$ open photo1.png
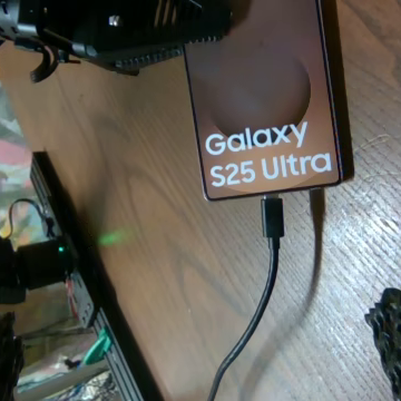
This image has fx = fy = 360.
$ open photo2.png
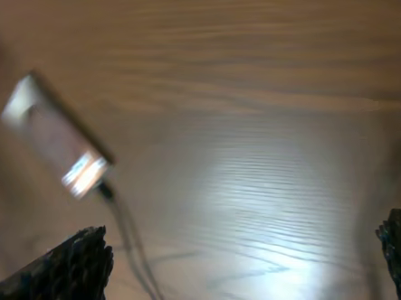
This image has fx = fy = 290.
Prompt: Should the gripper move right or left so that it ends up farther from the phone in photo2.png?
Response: right

